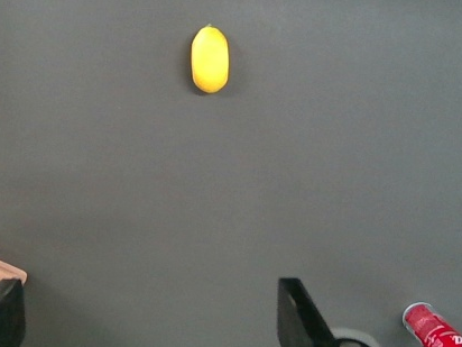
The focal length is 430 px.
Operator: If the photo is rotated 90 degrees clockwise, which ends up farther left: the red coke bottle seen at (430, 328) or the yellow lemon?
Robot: the red coke bottle
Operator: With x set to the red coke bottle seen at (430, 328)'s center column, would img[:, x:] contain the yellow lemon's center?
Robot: no
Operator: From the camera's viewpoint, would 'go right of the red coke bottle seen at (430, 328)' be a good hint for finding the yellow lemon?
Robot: no
